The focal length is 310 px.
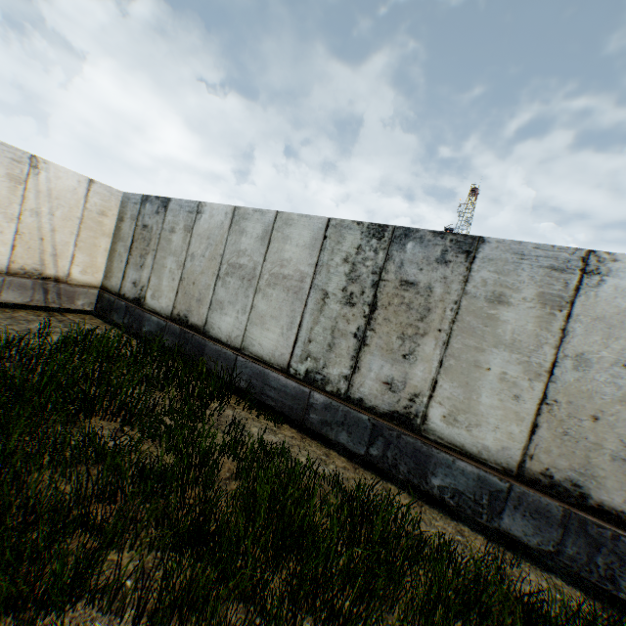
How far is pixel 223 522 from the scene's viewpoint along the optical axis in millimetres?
2646

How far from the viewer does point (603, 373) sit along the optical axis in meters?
3.59

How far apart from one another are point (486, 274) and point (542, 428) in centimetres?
204

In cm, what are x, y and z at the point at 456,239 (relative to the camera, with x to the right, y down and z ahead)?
(207, -107, 452)

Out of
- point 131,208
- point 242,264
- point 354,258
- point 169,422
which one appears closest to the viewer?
point 169,422

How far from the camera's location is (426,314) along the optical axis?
4625mm

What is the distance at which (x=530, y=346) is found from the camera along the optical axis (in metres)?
3.96

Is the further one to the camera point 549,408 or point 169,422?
point 169,422

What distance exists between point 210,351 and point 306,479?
3.63 metres

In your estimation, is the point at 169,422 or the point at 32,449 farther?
the point at 169,422

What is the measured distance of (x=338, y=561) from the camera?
2830 millimetres

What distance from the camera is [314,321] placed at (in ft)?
18.3

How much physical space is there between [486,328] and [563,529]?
244 cm

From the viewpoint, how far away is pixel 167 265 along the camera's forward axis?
7.86m

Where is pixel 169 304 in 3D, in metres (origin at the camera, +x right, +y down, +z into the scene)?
(-3.51, -0.20, 7.68)

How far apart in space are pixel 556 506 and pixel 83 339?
305 inches

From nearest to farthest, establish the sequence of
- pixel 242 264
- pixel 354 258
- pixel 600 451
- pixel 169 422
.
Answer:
pixel 600 451, pixel 169 422, pixel 354 258, pixel 242 264

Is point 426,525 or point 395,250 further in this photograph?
point 395,250

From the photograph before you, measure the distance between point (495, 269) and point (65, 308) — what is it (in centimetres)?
1110

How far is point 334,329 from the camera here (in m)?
5.37

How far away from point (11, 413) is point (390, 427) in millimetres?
4657

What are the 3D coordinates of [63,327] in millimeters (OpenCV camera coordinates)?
(-6054, 344, 7582)

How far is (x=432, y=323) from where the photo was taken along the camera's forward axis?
15.0 feet
